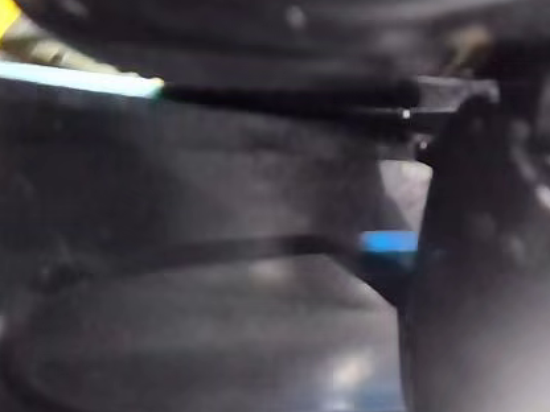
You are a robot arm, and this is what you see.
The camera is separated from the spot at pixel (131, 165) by 0.098 meters.
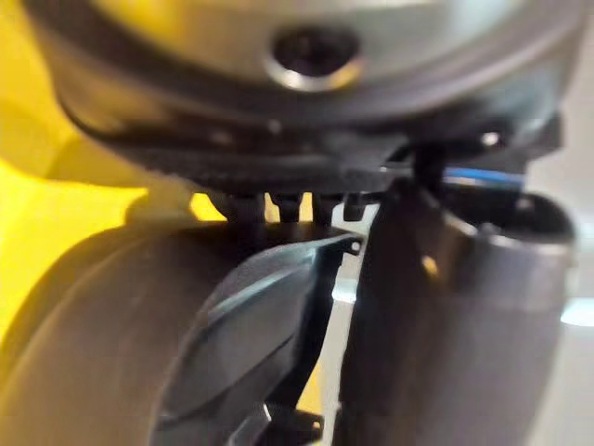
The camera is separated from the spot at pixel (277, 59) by 0.039 meters.
